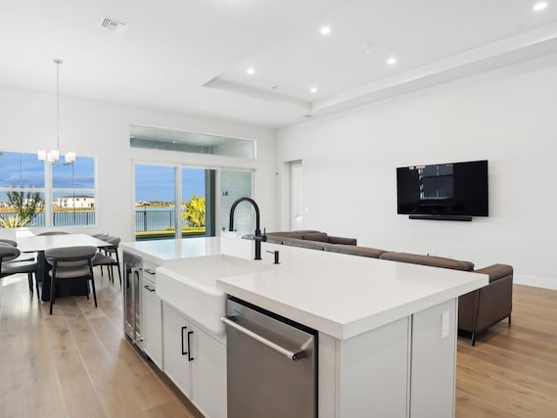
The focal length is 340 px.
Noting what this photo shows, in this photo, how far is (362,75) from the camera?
5.97 m

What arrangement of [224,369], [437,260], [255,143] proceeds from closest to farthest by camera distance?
[224,369] < [437,260] < [255,143]

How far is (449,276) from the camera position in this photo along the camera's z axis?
66.9 inches

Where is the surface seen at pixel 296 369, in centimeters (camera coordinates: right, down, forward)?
(6, 56, 118)

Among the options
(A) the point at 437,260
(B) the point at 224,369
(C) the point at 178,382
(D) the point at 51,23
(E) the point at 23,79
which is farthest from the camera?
(E) the point at 23,79

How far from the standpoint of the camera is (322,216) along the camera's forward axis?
8090 mm

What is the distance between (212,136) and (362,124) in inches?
138

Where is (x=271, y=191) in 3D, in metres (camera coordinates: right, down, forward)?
(-0.19, -0.48, 9.33)

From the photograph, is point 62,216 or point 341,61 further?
point 62,216

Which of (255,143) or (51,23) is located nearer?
(51,23)

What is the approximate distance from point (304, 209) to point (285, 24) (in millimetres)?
5203

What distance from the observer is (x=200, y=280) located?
2076 mm

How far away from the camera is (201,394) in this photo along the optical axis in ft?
5.98

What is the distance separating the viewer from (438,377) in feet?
4.99

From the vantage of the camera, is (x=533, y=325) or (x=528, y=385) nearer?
(x=528, y=385)

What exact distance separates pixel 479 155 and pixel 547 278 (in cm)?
201

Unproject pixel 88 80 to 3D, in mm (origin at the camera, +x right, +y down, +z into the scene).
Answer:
(-3098, -2090, 5470)

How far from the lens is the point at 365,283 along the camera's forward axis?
59.4 inches

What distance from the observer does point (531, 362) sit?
271 cm

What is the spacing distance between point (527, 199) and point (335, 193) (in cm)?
361

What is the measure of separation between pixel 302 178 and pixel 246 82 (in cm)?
308

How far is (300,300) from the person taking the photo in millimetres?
1230

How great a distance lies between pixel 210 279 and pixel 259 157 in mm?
7181
